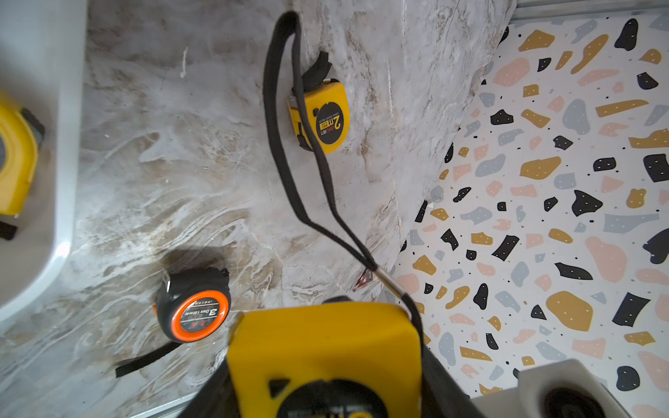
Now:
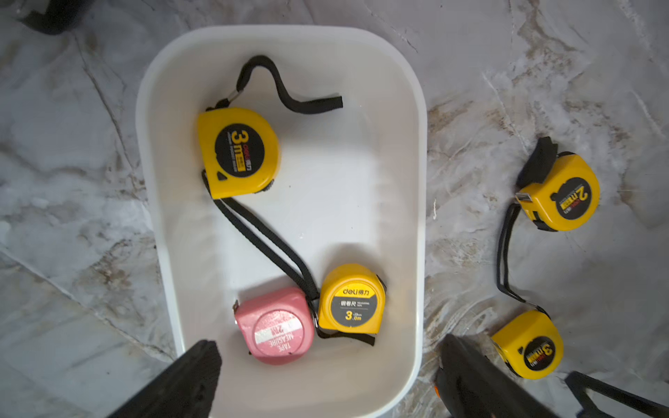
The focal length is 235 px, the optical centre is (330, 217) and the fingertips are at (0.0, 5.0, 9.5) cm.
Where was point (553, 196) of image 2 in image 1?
[315, 111]
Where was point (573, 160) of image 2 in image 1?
[337, 85]
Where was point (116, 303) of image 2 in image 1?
out of view
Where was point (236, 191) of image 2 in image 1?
out of view
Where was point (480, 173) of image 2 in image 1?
[256, 50]
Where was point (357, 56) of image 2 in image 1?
out of view
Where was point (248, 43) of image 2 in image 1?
out of view
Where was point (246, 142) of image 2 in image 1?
out of view
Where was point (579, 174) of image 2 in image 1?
[339, 102]
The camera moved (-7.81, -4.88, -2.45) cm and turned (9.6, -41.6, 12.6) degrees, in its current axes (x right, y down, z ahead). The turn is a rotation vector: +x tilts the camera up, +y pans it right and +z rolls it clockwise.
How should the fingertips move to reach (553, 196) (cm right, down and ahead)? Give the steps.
Match in image 1: (315, 111)
Lens distortion: small
Corrected for the turn = (315, 111) rotated by (-9.6, 41.6, -12.6) degrees = (480, 125)
Parallax in x = 480 - 553 = -73 px
Pixels from centre = 480 - 330 = 150 px
Depth = (focal length * move right - pixels from centre * move ahead) / parallax = (235 * (-7.81) - 150 * (-2.45)) / (-73) = (-1835.35 - (-367.5)) / (-73) = -1467.85 / (-73) = 20.1 cm
Right of the camera = (x - centre x) * depth / focal length = (553 - 330) * 20.1 / 235 = 19.1 cm
Down from the camera = (y - centre y) * depth / focal length = (196 - 217) * 20.1 / 235 = -1.8 cm
From the fingertips = (right, down, depth) - fingertips = (19.1, -1.8, 20.1) - (0.0, 5.0, 9.5) = (19.1, -6.8, 10.6) cm
Would closing now pinch that exact spot? no
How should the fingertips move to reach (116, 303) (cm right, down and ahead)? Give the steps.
Match in image 1: out of view, so can't triangulate
Estimated depth ~ 20.2 cm
Right of the camera ~ -18.4 cm
Down from the camera ~ 6.9 cm
From the fingertips = (right, down, depth) - fingertips = (-18.4, 6.9, 20.2) - (0.0, 5.0, 9.5) = (-18.4, 1.9, 10.7) cm
Would closing now pinch that exact spot? no
